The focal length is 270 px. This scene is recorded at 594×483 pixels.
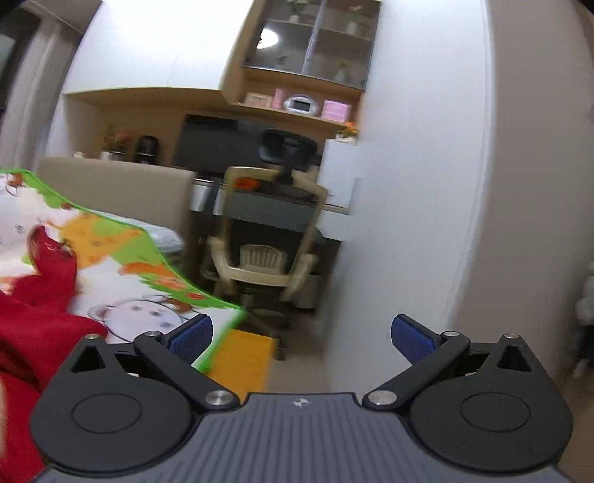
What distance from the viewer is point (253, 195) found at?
115.0cm

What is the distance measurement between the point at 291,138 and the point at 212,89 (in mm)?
801

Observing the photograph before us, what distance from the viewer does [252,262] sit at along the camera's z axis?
1.218m

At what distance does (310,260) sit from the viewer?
1.266m

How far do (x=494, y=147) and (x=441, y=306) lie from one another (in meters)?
0.371

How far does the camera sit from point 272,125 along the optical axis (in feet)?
5.981

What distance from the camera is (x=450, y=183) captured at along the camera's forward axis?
0.611 meters

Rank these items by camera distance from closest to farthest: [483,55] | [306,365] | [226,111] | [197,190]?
[483,55] < [306,365] < [197,190] < [226,111]

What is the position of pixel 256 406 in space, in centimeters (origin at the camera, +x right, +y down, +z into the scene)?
(-1.0, 3.4, 5.4)

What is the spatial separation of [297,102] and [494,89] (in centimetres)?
158.1

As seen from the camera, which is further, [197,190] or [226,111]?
[226,111]

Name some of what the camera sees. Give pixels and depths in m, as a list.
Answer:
- beige office chair (267,237): 1.241 m

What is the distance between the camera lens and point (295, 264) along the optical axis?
49.86 inches

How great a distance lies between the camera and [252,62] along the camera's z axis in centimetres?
165.6

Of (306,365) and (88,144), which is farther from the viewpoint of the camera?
(88,144)

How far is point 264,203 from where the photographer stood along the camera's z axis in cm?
118.3

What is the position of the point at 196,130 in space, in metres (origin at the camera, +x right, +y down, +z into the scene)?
(-0.745, -0.870, 1.776)
